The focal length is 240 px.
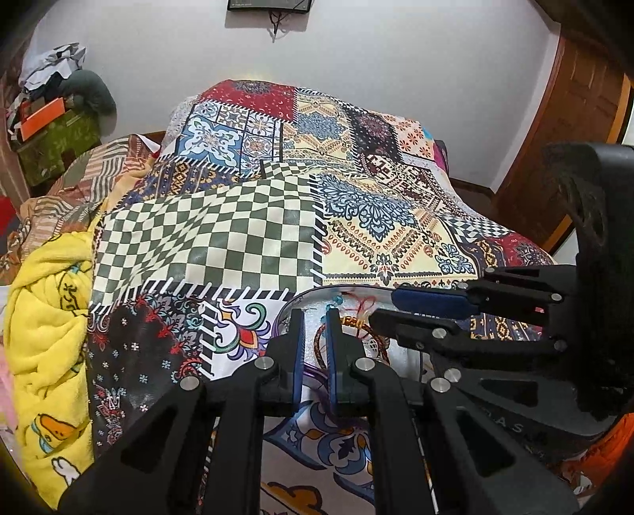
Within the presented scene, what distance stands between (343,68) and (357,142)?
893mm

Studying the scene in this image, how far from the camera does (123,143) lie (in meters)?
0.576

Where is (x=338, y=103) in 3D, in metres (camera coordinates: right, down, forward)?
(0.059, -0.442, 0.609)

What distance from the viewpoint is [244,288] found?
0.590 ft

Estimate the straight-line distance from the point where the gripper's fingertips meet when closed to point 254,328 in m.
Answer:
0.055

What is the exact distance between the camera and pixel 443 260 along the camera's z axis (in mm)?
229

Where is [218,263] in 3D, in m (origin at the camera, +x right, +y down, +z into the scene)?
(-0.075, 0.006, 0.173)

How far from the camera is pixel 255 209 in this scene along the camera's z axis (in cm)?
20.8

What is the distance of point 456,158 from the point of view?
5.139 feet

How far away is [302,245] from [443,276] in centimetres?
13.6

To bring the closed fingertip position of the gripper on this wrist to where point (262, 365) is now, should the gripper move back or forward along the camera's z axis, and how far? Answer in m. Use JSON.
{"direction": "back", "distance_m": 0.055}

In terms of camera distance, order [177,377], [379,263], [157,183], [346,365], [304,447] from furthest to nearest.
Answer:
[157,183]
[379,263]
[177,377]
[304,447]
[346,365]

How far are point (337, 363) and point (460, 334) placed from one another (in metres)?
0.064

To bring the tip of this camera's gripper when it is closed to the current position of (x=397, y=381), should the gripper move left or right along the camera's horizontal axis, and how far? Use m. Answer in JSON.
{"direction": "right", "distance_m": 0.025}

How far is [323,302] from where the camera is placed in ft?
0.547

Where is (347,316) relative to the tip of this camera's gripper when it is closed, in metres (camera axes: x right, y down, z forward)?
(0.021, 0.007, 0.033)

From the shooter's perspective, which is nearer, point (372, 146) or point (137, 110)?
point (372, 146)

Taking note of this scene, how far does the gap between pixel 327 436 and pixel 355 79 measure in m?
1.475

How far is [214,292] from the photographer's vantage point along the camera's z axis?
169 mm

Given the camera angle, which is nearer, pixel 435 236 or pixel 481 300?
pixel 481 300

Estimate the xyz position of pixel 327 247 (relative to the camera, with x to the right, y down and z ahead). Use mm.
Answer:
(9, -7, 215)

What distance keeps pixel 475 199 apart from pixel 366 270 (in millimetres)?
2089

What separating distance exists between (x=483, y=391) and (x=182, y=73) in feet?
4.970

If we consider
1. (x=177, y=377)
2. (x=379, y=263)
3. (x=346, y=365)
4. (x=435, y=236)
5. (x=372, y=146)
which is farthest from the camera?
(x=372, y=146)

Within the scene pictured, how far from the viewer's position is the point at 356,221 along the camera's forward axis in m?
0.231

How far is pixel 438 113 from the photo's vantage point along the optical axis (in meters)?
1.270

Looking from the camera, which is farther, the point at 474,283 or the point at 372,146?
the point at 372,146
